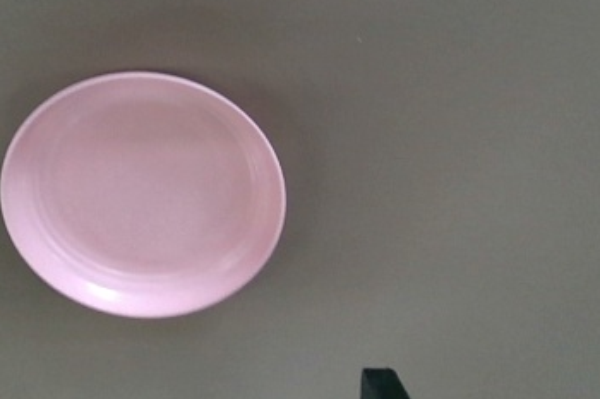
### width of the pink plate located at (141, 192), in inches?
around 7.8 inches

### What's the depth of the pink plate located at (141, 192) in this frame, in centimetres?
around 48.6 centimetres

